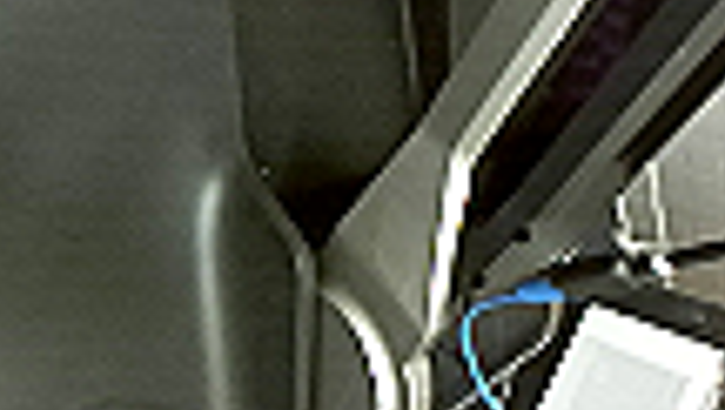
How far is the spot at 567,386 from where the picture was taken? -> About 103.2 cm
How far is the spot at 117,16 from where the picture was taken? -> About 26.4 cm
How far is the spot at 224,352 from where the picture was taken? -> About 32.3 cm
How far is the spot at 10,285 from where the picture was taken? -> About 24.4 cm
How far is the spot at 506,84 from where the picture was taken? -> About 26.0 cm
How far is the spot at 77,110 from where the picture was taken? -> About 25.6 cm
